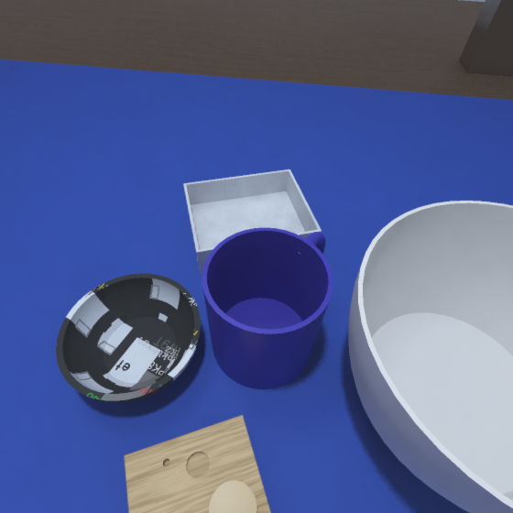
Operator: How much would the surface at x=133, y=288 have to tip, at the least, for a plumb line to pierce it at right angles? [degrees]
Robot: approx. 69°
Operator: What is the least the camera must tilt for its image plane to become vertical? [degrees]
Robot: approx. 50°
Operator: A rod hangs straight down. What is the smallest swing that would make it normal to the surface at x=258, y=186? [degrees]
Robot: approx. 90°
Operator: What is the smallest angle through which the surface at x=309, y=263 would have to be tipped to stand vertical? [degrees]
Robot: approx. 0°
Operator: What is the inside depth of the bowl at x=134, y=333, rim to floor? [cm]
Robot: approx. 3 cm
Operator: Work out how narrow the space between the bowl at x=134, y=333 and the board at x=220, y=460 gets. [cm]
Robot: approx. 3 cm
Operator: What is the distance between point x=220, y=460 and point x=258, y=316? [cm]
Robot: approx. 11 cm
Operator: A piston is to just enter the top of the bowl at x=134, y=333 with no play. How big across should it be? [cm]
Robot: approx. 9 cm
